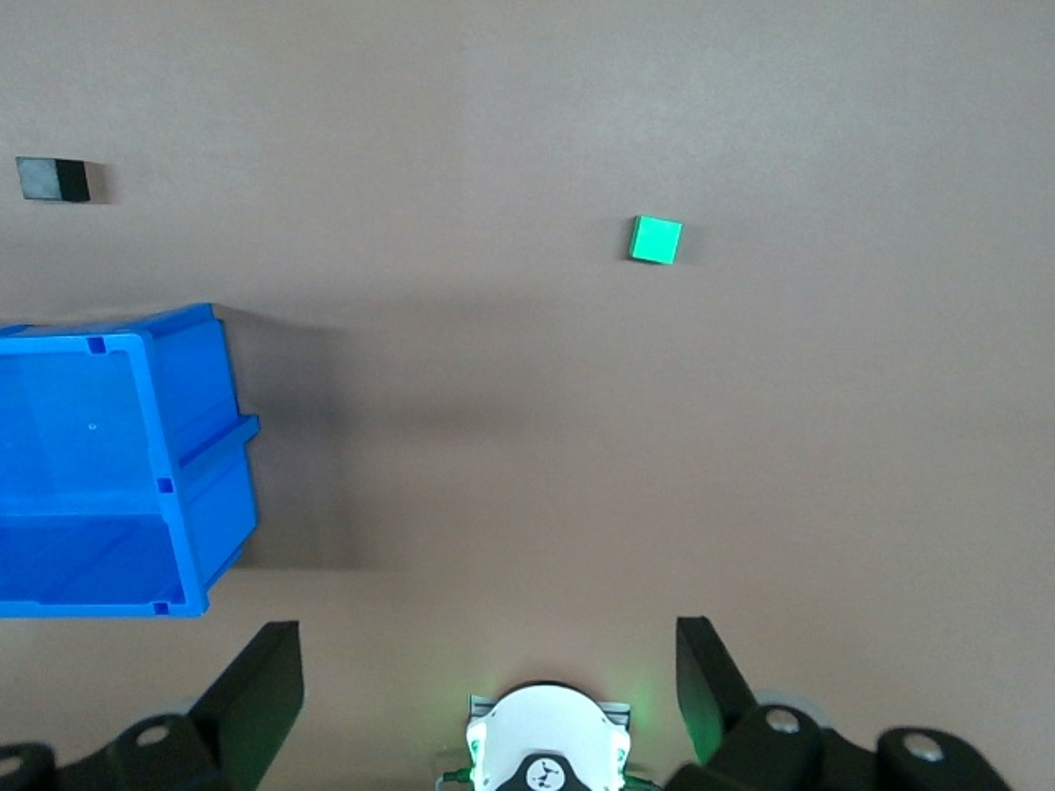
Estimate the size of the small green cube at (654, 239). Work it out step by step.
Physical size ≈ 3.9 cm
Edges: (631, 235), (677, 244)
Size in the image = √((677 - 631)² + (244 - 235)²) = 47 px
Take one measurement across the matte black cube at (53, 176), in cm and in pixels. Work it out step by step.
Physical size ≈ 3.5 cm
Edges: (52, 199), (54, 158)
Size in the image = √((54 - 52)² + (199 - 158)²) = 41 px
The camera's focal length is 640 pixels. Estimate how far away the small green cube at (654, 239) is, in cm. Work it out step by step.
Distance = focal length × physical size / size in the image = 640 × 3.9 / 47 = 53.1 cm
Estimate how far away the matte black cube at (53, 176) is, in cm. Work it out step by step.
Distance = focal length × physical size / size in the image = 640 × 3.5 / 41 = 54.6 cm
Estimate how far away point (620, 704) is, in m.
0.733
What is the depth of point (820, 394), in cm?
60.6
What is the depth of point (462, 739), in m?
0.764
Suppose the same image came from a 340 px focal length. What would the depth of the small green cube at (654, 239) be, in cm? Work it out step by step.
Distance = focal length × physical size / size in the image = 340 × 3.9 / 47 = 28.2 cm
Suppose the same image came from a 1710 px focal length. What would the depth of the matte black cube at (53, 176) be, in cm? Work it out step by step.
Distance = focal length × physical size / size in the image = 1710 × 3.5 / 41 = 146.0 cm
